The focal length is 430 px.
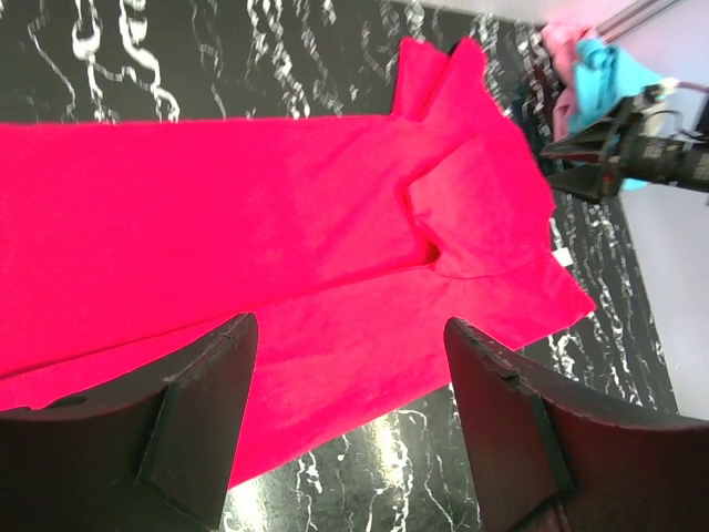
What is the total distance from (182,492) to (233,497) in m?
0.320

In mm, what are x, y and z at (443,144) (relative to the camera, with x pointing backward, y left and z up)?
(-545, -110, 158)

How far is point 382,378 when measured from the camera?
0.447m

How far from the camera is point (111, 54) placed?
36.8cm

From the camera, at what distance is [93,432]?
0.184 ft

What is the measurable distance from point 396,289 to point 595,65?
48.5 centimetres

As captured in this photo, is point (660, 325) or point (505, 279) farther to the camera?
point (660, 325)

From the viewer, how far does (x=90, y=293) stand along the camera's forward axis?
1.087ft

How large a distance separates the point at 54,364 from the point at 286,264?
0.199 meters

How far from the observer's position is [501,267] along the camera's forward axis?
0.553m

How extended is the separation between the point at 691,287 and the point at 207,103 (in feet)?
2.585

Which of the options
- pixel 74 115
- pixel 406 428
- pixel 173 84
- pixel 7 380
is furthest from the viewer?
pixel 406 428

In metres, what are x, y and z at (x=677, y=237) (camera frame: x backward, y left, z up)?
(-0.719, -0.541, 0.054)

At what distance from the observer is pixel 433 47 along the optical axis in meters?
0.567

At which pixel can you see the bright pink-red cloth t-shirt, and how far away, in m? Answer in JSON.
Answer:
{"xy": [278, 222], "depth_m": 0.418}

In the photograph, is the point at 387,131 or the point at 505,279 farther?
the point at 505,279

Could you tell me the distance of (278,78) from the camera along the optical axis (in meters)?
0.447

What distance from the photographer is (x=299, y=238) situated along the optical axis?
427mm
